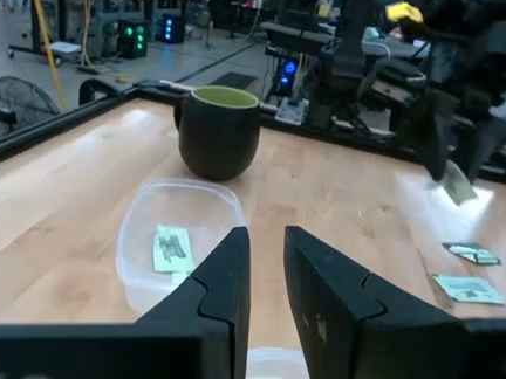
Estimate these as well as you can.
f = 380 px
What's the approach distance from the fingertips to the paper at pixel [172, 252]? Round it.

8 in

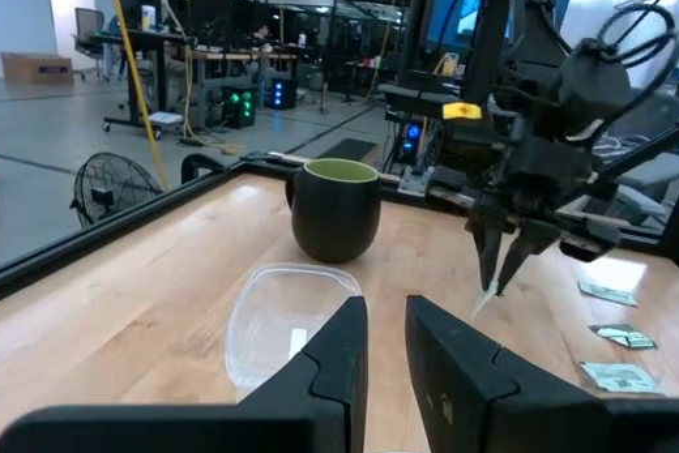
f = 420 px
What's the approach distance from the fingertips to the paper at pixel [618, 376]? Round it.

8 in

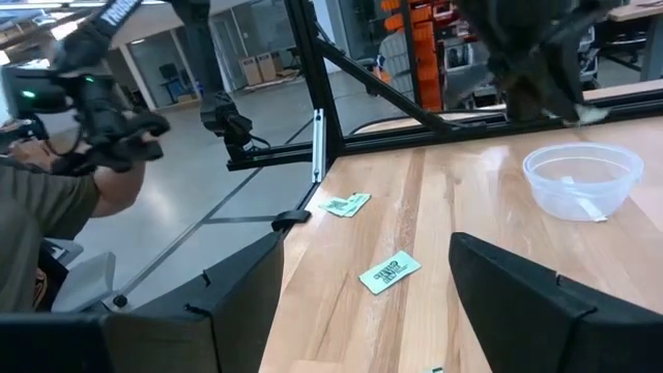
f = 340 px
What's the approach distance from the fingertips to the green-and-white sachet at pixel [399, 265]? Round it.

9 in

